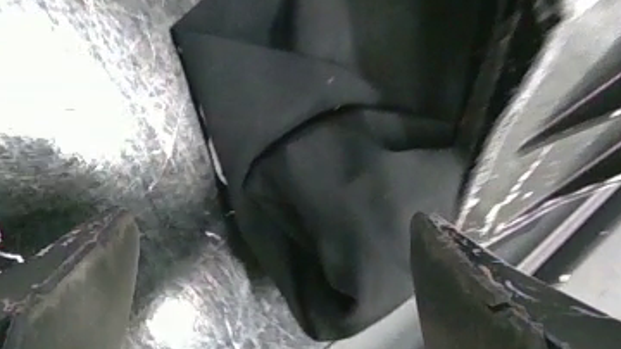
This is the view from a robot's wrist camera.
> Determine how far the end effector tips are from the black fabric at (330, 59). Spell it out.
five centimetres
